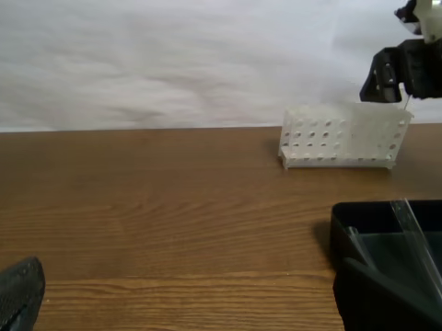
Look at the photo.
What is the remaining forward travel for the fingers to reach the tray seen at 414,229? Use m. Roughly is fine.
~0.21 m.
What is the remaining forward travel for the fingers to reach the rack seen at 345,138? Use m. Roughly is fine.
~0.37 m.
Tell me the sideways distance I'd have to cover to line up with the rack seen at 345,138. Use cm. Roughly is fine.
Right by 23 cm.
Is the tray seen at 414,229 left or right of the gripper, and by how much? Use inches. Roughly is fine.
Right by 10 in.
